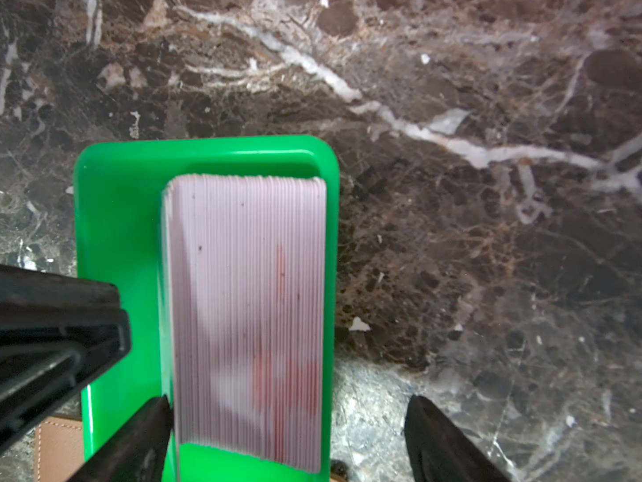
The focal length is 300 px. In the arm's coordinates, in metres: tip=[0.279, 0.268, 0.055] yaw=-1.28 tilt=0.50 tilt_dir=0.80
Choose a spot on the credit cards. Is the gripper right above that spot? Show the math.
Credit cards: at (246, 289)
Where the gripper would land: (282, 414)
Offset right in the picture ≈ -0.011 m
Offset up in the picture ≈ 0.037 m
Picture right, in the arm's axes = (cos(yaw), sin(yaw)) = (cos(-1.28), sin(-1.28)) = (0.287, -0.958)
Picture up, in the arm's axes = (-sin(yaw), cos(yaw)) = (0.958, 0.287)
Move = offset right × picture right + offset up × picture up = -0.011 × (0.287, -0.958) + 0.037 × (0.958, 0.287) = (0.032, 0.021) m
New position = tip + move = (0.279, 0.268) + (0.032, 0.021) = (0.311, 0.289) m
Length of the move = √(0.032² + 0.021²) = 0.038 m
Lined up (within 0.02 m)? 0.038 ≥ 0.02, so no
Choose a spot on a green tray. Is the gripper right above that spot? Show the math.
Green tray: at (121, 188)
Where the gripper would land: (282, 414)
Offset right in the picture ≈ -0.066 m
Offset up in the picture ≈ 0.070 m
Picture right, in the arm's axes = (cos(yaw), sin(yaw)) = (cos(-1.28), sin(-1.28)) = (0.287, -0.958)
Picture up, in the arm's axes = (-sin(yaw), cos(yaw)) = (0.958, 0.287)
Move = offset right × picture right + offset up × picture up = -0.066 × (0.287, -0.958) + 0.070 × (0.958, 0.287) = (0.048, 0.083) m
New position = tip + move = (0.279, 0.268) + (0.048, 0.083) = (0.327, 0.351) m
Length of the move = √(0.048² + 0.083²) = 0.096 m
Lined up (within 0.02 m)? 0.096 ≥ 0.02, so no
